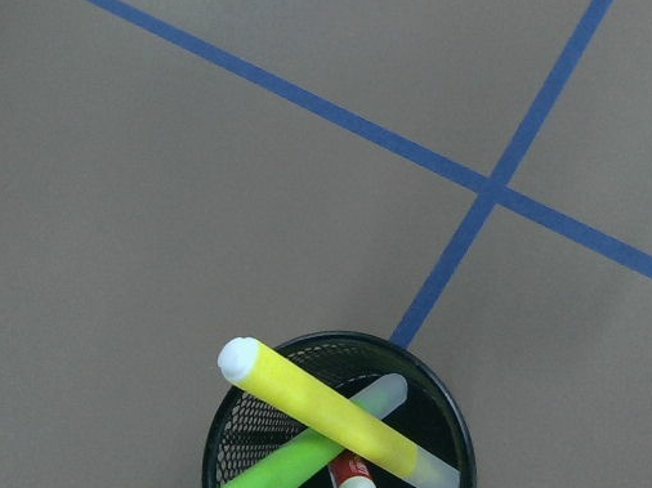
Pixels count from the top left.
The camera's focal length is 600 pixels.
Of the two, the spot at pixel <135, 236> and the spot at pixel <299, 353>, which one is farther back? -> The spot at pixel <135, 236>.
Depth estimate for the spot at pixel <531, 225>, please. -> 29.4 centimetres.
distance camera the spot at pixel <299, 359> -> 22.0 centimetres.
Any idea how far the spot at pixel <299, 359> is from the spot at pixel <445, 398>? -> 5.6 centimetres.
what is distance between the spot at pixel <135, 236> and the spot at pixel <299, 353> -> 17.2 centimetres.
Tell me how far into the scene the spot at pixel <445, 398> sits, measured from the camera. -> 19.3 centimetres.
